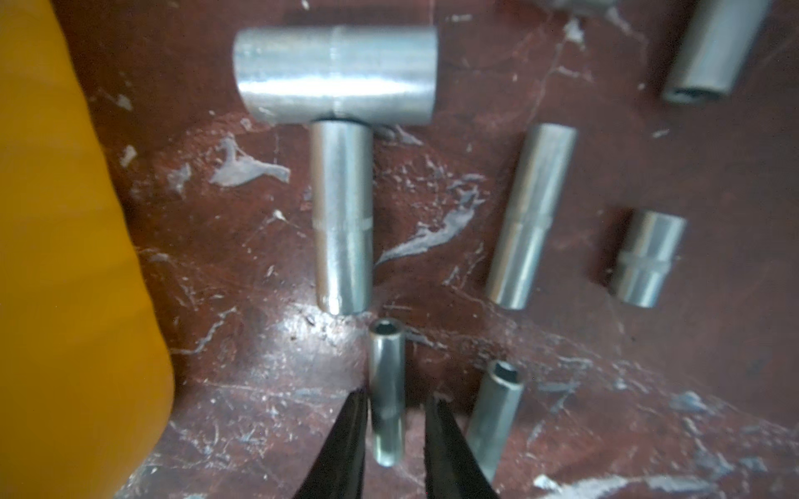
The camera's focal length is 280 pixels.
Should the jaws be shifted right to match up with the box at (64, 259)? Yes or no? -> no
